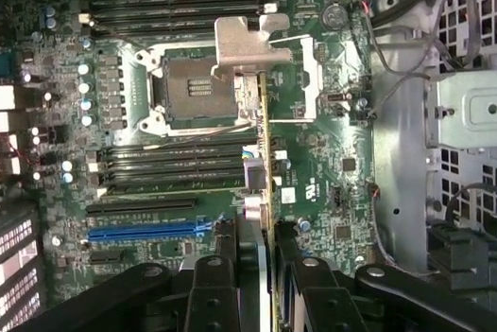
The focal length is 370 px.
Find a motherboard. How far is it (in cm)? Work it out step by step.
Pixel: (154, 142)
Edges: (15, 145), (370, 127)
Size in the image = sqrt((370 - 15)^2 + (145 - 127)^2) = 355 px
Real size ≈ 28.9 cm
Depth = focal length * real size / size in the image = 370 * 28.9 / 355 = 30.1 cm
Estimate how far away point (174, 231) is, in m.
0.308
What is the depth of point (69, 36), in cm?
30.0
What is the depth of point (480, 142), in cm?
23.6
